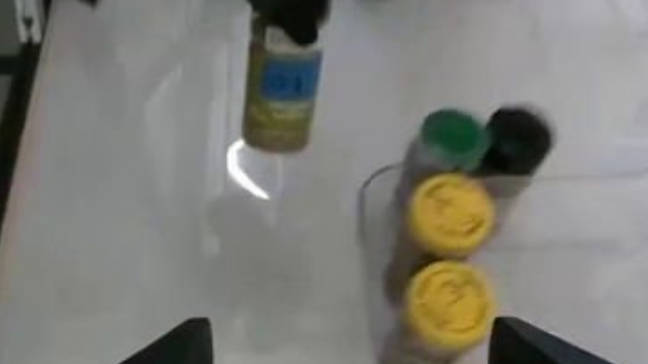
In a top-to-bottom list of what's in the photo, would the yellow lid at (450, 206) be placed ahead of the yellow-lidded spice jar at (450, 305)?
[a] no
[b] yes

b

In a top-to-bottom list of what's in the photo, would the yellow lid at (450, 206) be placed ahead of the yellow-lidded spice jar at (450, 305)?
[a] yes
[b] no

a

